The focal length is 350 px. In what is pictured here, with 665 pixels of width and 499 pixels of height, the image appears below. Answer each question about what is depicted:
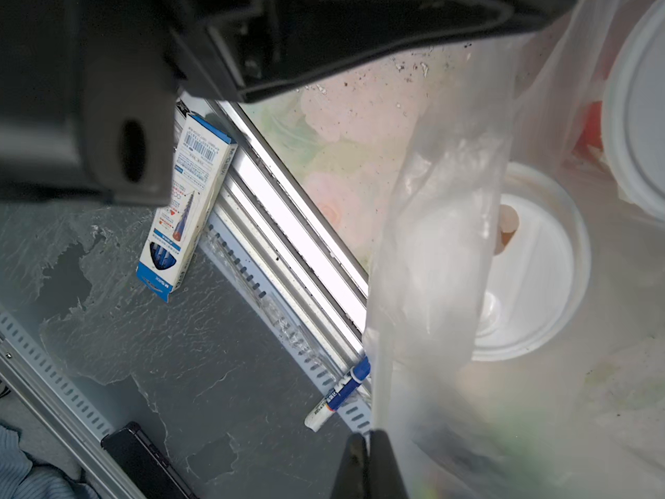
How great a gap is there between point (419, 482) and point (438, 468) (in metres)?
0.031

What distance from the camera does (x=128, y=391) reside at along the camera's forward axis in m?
0.519

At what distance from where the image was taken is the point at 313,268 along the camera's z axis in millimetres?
378

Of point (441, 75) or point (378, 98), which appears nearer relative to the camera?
point (441, 75)

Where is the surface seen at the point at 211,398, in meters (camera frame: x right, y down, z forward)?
(-0.156, 0.182, 0.477)

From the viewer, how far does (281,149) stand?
34.7 cm

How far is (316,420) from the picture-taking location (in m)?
0.414

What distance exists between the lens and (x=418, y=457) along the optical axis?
402mm

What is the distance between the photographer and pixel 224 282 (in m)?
0.416

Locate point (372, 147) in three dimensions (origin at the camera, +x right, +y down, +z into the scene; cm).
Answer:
(3.8, -8.7, 32.0)

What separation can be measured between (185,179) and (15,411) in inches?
22.37

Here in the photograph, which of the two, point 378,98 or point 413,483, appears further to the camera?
point 413,483

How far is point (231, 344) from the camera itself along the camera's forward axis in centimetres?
44.1

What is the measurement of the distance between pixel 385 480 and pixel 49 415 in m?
0.717

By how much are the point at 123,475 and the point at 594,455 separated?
2.152 feet

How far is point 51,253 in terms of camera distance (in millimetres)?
479

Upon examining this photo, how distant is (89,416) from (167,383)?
174 mm

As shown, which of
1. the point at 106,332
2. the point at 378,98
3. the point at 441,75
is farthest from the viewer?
the point at 106,332

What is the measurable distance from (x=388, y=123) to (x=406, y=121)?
0.016 m

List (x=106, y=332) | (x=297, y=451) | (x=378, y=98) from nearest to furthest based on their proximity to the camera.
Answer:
1. (x=378, y=98)
2. (x=297, y=451)
3. (x=106, y=332)

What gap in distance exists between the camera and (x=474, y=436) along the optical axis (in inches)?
14.90

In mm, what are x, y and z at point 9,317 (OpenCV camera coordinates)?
(-461, 90, 544)

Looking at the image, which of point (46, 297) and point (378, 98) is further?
point (46, 297)
